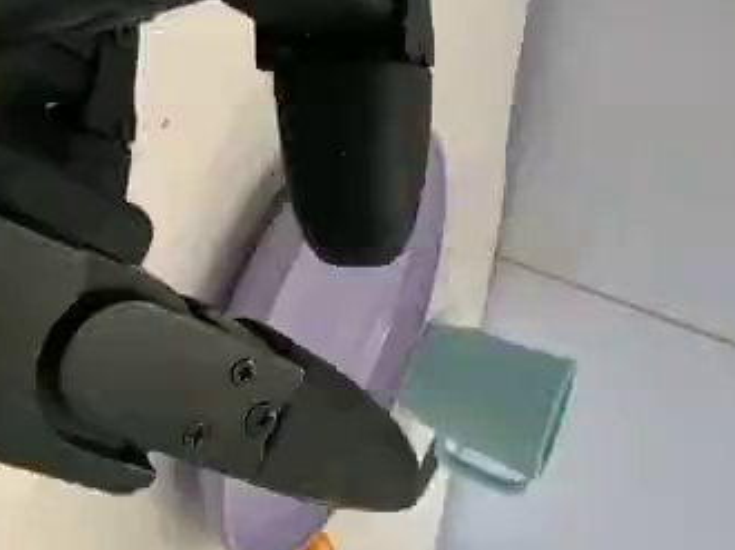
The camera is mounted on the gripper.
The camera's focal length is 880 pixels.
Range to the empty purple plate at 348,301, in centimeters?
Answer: about 43.4 centimeters
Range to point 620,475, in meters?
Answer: about 0.760 meters
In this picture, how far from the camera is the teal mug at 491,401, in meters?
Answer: about 0.574 meters
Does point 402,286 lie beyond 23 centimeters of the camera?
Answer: yes
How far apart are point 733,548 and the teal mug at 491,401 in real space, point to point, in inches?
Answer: about 11.5 inches
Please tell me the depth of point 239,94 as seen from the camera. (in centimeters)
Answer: about 29.7 centimeters
